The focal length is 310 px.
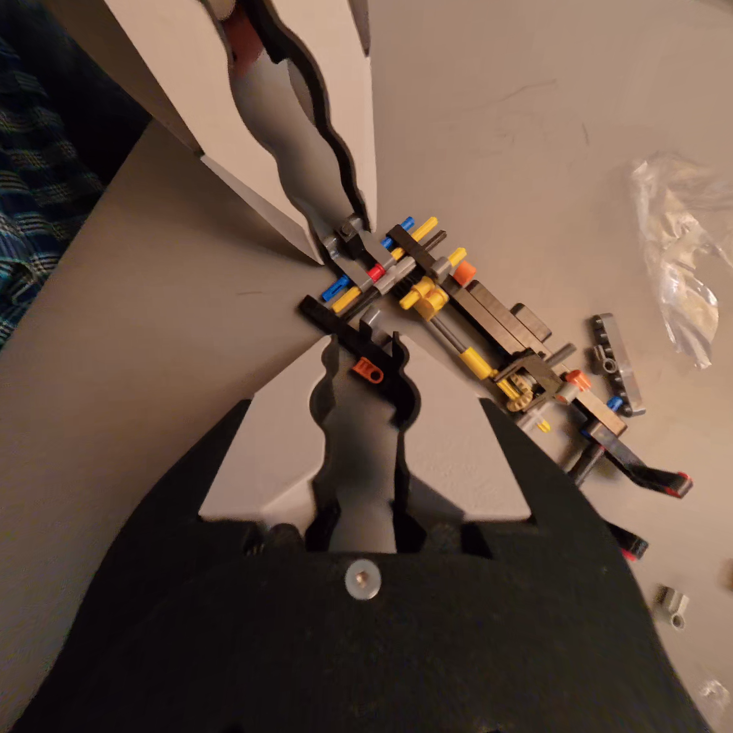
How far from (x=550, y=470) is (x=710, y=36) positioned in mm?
345

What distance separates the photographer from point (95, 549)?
0.434 feet

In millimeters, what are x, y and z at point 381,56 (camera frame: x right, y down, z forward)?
(9, -189, 187)

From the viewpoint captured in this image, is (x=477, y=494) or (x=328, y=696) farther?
(x=477, y=494)

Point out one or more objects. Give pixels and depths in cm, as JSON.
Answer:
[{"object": "orange pin", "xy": [367, 369], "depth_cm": 15.0}]

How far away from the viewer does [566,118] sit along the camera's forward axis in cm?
19.1

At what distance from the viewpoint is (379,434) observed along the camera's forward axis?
0.151 m

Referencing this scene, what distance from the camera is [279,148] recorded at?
0.172 m

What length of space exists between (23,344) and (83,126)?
17.2cm

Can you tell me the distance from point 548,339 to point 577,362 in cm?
2.0

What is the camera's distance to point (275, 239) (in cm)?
16.3

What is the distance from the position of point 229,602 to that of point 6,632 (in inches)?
6.47

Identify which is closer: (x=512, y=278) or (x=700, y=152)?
(x=512, y=278)

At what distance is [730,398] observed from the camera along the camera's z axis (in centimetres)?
16.8

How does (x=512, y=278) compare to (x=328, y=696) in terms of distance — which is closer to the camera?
(x=328, y=696)

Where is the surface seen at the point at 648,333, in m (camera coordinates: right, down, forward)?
(0.157, -0.019, 0.171)

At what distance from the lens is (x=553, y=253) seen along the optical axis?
17.5cm

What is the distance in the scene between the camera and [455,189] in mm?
177
